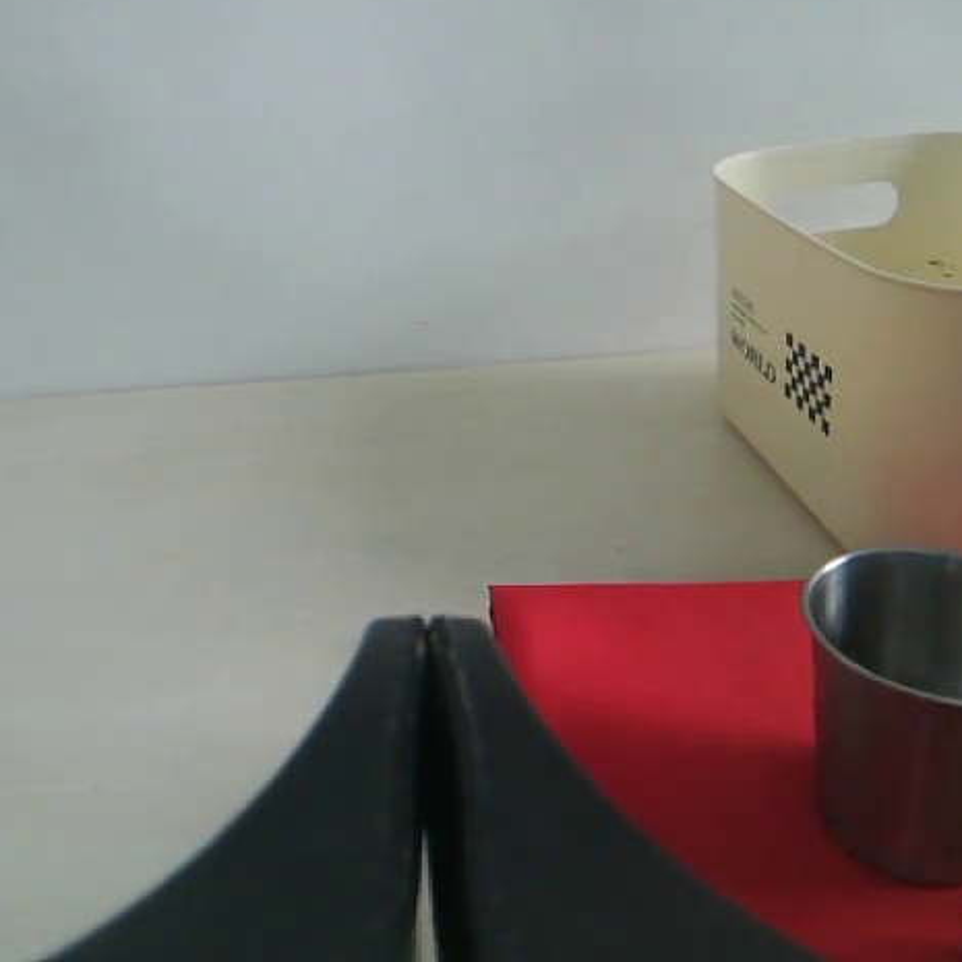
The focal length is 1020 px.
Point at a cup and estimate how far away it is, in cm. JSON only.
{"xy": [946, 702], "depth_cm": 27.5}
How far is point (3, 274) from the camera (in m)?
0.656
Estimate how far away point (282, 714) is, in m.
0.403
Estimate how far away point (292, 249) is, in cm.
64.8
